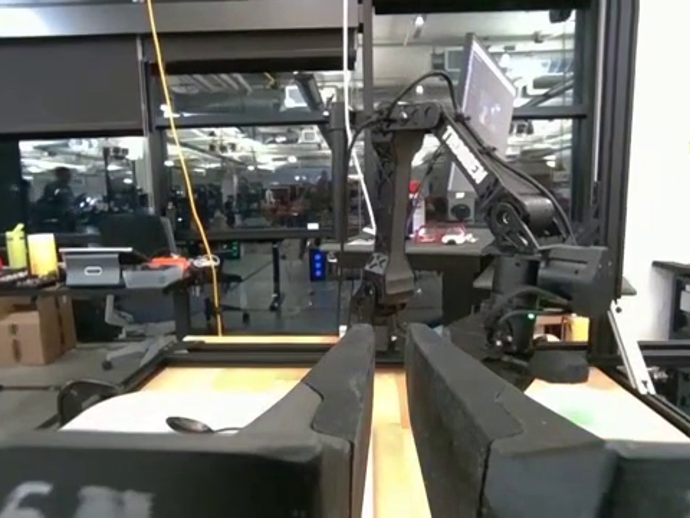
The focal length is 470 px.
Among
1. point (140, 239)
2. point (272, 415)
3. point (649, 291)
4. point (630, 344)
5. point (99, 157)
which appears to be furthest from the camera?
point (99, 157)

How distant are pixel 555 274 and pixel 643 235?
279.1cm

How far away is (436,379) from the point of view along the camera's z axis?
0.250 ft

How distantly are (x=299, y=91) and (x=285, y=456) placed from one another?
3.669 meters

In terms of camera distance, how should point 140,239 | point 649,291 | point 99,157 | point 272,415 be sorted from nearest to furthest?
1. point 272,415
2. point 140,239
3. point 649,291
4. point 99,157

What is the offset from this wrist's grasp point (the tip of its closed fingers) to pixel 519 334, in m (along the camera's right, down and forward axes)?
(0.198, 0.070, 0.444)

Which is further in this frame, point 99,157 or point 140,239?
point 99,157

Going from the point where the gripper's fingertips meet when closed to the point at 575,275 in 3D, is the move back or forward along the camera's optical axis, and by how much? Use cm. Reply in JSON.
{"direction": "forward", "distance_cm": 41.0}

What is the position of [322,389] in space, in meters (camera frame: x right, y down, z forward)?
(-0.003, 0.020, 0.072)

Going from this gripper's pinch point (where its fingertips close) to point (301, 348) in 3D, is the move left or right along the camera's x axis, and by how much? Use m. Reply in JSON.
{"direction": "left", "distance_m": 0.089}

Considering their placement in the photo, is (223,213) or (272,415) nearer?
(272,415)

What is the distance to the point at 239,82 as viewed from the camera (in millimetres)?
3456

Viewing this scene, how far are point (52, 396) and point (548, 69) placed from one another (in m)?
3.884

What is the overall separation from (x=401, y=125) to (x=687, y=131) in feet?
8.819

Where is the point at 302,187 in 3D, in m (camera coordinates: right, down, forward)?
(-0.333, -0.555, 3.651)

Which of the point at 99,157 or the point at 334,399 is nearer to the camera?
the point at 334,399

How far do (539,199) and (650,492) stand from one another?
57.2cm

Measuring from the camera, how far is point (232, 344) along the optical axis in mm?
853

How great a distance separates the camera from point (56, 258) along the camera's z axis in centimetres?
212.9

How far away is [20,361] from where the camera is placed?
2943mm

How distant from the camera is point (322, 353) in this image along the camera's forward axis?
808 mm

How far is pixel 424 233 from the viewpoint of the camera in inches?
57.08

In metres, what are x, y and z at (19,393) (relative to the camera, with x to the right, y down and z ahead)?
(-1.811, 0.748, 2.550)

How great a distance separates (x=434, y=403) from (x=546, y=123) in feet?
12.736

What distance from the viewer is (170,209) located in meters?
3.285

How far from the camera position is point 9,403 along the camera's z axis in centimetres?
242.9

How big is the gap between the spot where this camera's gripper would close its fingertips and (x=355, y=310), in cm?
65.7
